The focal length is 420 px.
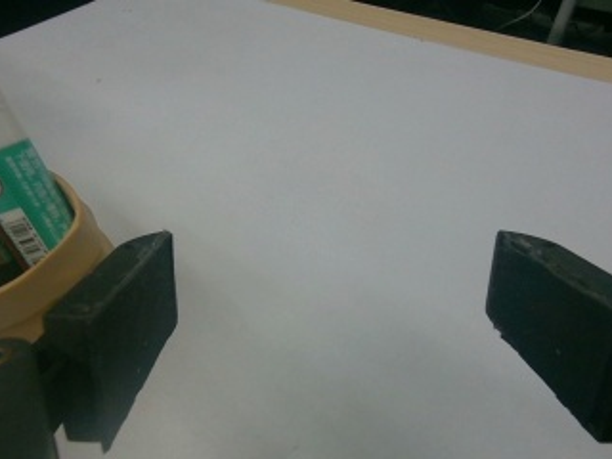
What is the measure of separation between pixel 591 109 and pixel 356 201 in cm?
20.1

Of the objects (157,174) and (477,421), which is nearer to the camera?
(477,421)

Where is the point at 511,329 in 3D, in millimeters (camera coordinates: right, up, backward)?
(44, -22, -90)

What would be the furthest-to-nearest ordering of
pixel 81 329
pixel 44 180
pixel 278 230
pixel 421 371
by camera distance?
pixel 278 230 > pixel 421 371 > pixel 44 180 > pixel 81 329

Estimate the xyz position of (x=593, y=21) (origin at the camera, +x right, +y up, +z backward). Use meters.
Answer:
(1.038, 0.750, -1.520)

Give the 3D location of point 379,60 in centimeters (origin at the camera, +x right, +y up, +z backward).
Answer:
(6.7, 15.4, -38.0)

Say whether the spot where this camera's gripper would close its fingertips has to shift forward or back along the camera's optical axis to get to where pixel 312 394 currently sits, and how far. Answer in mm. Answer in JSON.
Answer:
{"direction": "forward", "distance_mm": 70}

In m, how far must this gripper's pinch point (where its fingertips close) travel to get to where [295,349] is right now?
0.10

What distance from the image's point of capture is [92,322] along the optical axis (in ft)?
0.21

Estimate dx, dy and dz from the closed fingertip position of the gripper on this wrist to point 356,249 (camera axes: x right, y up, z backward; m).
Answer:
(0.023, -0.005, -0.123)

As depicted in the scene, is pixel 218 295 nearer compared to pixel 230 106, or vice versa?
pixel 218 295

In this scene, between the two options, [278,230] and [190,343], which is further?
[278,230]

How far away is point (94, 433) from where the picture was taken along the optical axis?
0.07 metres

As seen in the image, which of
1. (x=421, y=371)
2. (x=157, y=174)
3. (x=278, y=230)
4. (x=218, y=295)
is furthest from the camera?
(x=157, y=174)

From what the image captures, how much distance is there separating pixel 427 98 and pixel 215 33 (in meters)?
0.24

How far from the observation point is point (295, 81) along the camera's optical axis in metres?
0.36

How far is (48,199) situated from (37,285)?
0.04 metres

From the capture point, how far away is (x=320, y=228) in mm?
247

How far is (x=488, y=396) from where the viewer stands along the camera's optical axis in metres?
0.18

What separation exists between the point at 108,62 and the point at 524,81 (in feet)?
1.27

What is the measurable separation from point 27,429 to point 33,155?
145 mm

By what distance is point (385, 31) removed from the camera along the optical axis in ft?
1.45

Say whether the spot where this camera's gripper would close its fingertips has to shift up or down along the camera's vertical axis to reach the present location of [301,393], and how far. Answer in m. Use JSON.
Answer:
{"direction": "down", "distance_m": 0.066}

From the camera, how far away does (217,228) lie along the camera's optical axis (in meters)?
0.25

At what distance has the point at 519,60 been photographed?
1.290ft

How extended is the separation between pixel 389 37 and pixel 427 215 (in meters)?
0.24

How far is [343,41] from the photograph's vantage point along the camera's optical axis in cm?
41.0
